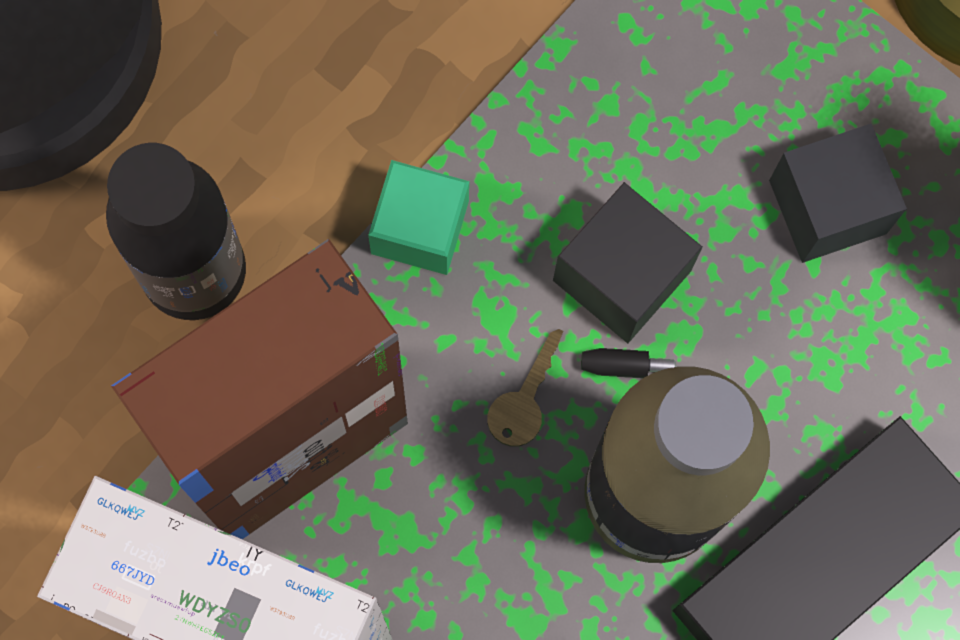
Query: please estimate depth for the bottle at column 174, row 232
In inches, please. Number only.
Result: 27.5
Query: i need the depth for the plug at column 622, row 362
In inches, please. Number only.
Result: 30.7
Query: How far is the block at column 419, row 217 from where the picture was taken in inches? Number only.
Result: 30.3
